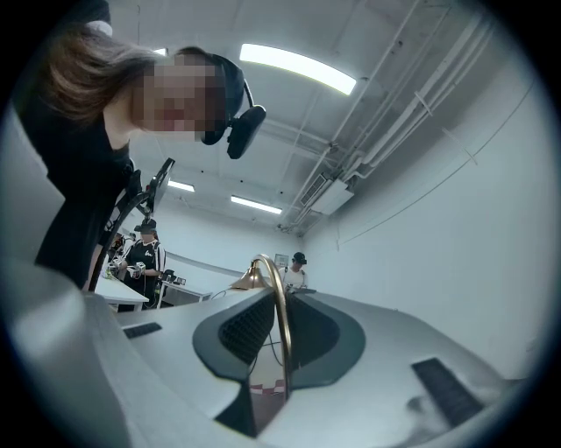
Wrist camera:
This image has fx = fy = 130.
Tell me how far into the scene the spot at (384, 222) sits, measured from the camera.
5.5 feet
Tell me how far into the scene the spot at (198, 168) sits, measured from the camera.
9.1 feet
Tell me how far into the scene the spot at (278, 123) sits, measured from the camera.
6.0 feet
Tell me how far into the scene the spot at (401, 241) sits, measured from the camera.
4.4 feet
